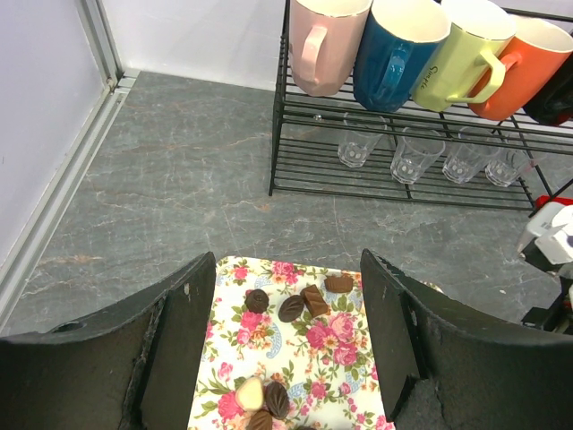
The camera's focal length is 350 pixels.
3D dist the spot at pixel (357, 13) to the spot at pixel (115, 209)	0.379 m
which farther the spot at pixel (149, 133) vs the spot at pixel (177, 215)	The spot at pixel (149, 133)
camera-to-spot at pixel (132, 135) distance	0.548 m
